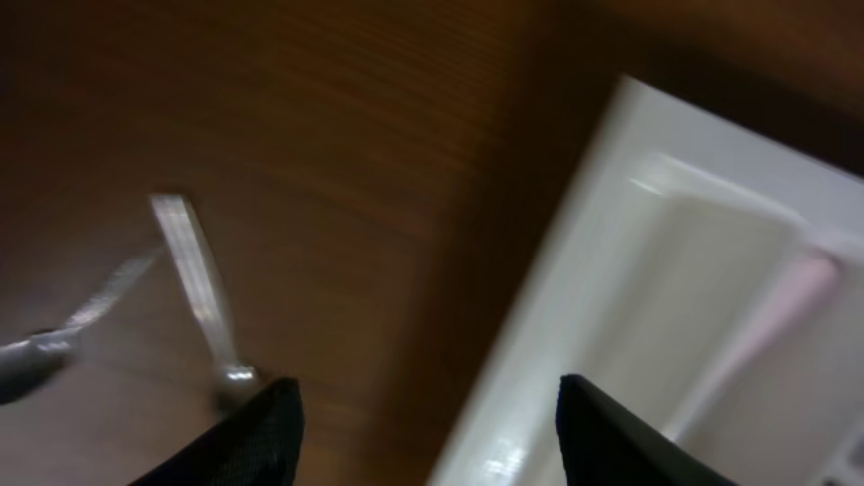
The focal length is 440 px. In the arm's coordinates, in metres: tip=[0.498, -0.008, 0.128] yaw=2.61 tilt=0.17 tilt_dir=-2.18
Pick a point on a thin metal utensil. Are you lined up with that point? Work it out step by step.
Thin metal utensil: at (41, 355)
Spot straight below the gripper: (429, 234)
Error right in the picture ≈ -0.219 m
Error up in the picture ≈ -0.074 m
Picture right, in the arm's axes = (cos(yaw), sin(yaw)) = (cos(2.61), sin(2.61)) = (-0.862, 0.507)
Picture up, in the arm's axes = (-sin(yaw), cos(yaw)) = (-0.507, -0.862)
Move = error right · picture right + error up · picture up = -0.219 · (-0.862, 0.507) + (-0.074) · (-0.507, -0.862) = (0.226, -0.047) m
Goal = tip + move = (0.498, -0.008) + (0.226, -0.047) = (0.724, -0.055) m
Distance to move = √(0.226² + (-0.047)²) = 0.231 m
Lined up (within 0.02 m)? 0.231 ≥ 0.02, so no
